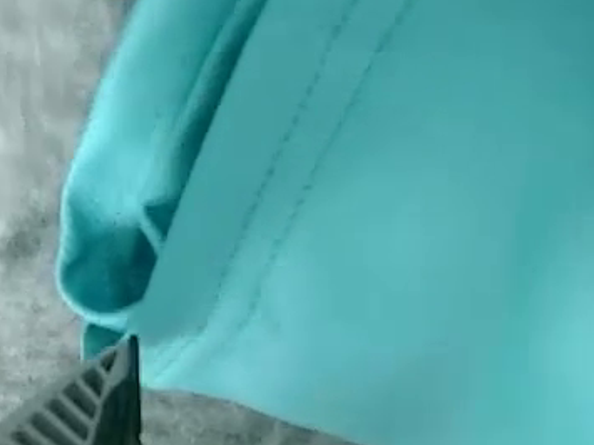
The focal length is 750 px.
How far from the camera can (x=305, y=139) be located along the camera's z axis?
0.135 metres

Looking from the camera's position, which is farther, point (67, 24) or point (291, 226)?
point (291, 226)

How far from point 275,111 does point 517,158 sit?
4.4cm

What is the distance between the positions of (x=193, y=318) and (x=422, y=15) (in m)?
0.074

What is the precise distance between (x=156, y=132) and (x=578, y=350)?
0.331 feet

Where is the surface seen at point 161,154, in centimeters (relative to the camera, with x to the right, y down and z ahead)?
(-2.4, -1.2, 13.4)

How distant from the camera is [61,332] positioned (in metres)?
0.157

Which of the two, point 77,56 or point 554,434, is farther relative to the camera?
point 554,434

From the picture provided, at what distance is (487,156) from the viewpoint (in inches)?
5.47

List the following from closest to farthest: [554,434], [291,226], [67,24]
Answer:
[67,24]
[291,226]
[554,434]

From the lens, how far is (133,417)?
11.6 centimetres

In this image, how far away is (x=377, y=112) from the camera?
0.133 m

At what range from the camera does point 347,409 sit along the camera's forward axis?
176 mm

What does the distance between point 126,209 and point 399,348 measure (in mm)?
67

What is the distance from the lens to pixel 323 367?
0.551 feet

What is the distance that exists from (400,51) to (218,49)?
3.0 cm

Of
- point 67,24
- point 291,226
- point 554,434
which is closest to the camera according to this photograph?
point 67,24

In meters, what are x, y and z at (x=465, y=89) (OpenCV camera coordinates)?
(0.028, -0.022, 0.131)

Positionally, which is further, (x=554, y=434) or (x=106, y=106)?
(x=554, y=434)

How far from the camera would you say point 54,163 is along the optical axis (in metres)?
0.134

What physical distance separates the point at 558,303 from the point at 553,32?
0.059 meters

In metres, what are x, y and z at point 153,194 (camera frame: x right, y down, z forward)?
(-0.027, -0.005, 0.139)

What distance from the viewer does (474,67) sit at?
12.9 cm
